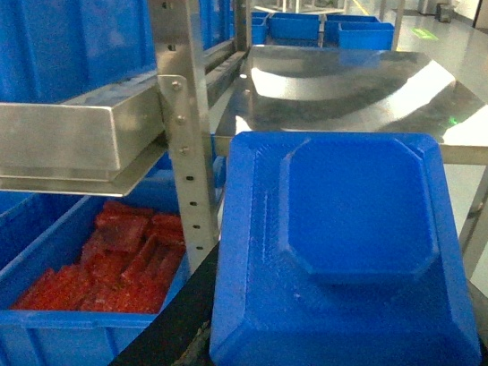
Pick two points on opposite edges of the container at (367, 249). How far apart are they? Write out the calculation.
Physical span ≈ 4.2 cm
Endpoints: (219, 249), (459, 249)
Span in the image = 459 − 219 = 240 px
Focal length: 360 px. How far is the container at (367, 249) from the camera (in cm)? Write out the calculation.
Distance from the camera = focal length × physical span ÷ span in the image = 360 × 4.2 ÷ 240 = 6.3 cm
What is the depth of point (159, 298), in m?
0.768
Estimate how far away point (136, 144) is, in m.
0.418
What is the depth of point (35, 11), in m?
0.377
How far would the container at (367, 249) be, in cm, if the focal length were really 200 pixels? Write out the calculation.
Distance from the camera = focal length × physical span ÷ span in the image = 200 × 4.2 ÷ 240 = 3.5 cm
